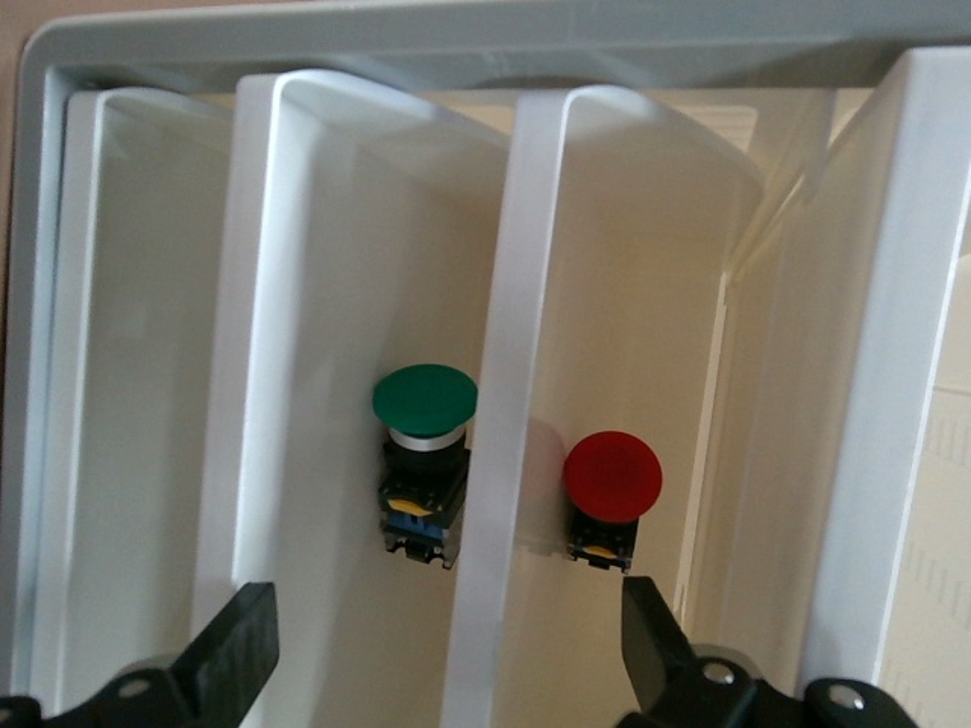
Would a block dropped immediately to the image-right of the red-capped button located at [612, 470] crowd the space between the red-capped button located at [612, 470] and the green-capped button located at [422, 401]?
no

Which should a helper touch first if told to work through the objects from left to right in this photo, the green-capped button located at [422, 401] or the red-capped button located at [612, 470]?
the green-capped button

